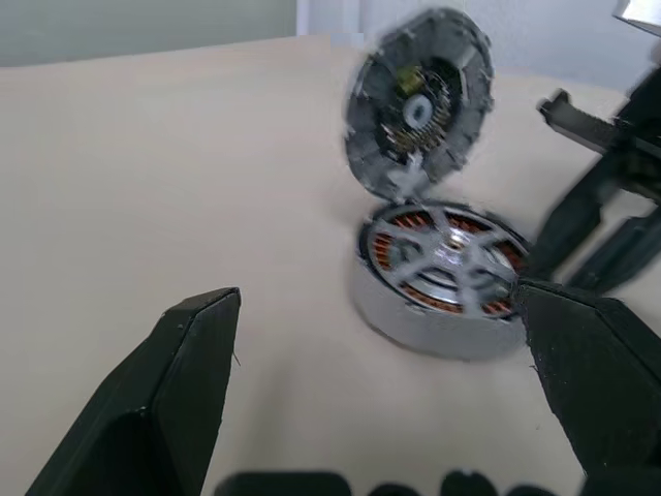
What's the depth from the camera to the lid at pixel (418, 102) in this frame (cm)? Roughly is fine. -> 20 cm.
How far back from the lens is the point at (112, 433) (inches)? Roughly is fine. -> 2 in.
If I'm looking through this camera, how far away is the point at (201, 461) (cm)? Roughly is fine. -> 7 cm.
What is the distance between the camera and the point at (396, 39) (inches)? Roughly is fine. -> 7 in.
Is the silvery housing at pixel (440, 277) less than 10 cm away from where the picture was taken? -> No.
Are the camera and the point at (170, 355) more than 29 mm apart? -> Yes.
